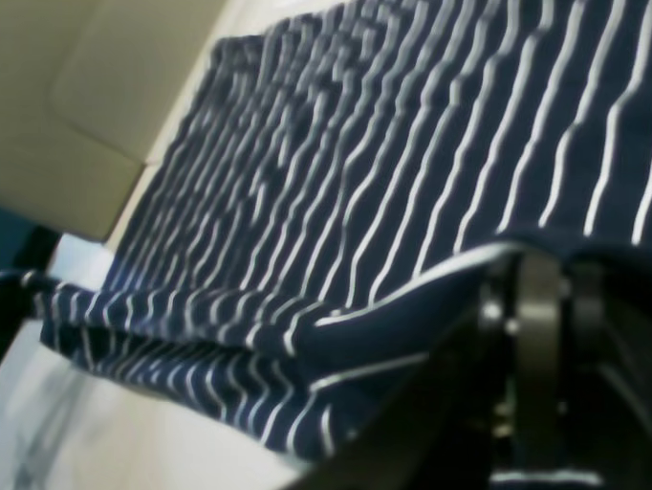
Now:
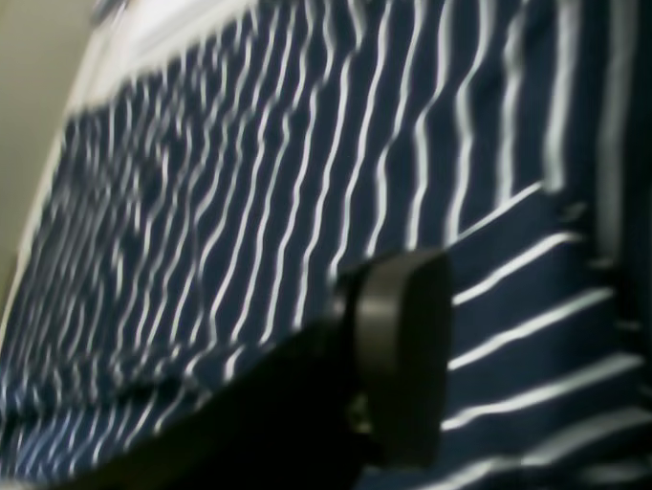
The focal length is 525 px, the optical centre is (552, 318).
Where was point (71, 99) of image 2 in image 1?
[220, 22]
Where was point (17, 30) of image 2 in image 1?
out of view
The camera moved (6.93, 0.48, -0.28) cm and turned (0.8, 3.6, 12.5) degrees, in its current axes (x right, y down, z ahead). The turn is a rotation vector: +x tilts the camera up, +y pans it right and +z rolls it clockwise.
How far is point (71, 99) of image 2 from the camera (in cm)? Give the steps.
In image 1: (220, 22)
Lens distortion: too large to triangulate
Depth ≈ 61.7 cm
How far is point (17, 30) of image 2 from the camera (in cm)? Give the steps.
In image 1: out of view, so can't triangulate
Depth ≈ 59.7 cm
